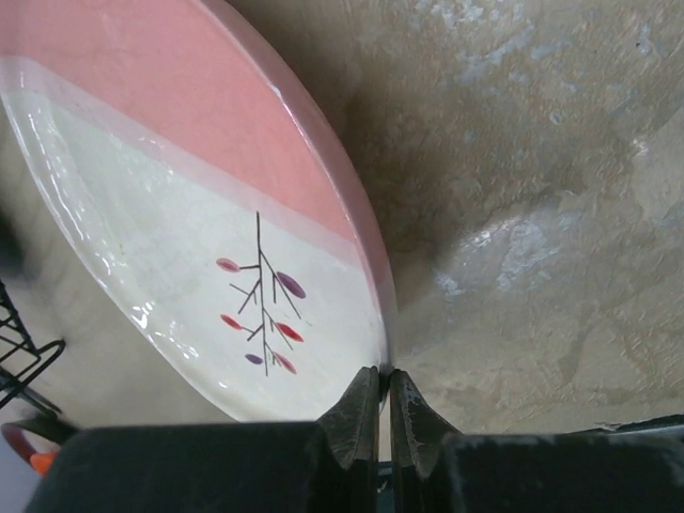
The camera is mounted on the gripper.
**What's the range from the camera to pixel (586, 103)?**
4.8 in

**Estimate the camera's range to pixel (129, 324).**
12.9 in

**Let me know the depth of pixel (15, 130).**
9.1 in

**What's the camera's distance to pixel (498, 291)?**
6.8 in

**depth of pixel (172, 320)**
10.2 in

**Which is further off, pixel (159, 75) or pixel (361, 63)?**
Pixel (159, 75)

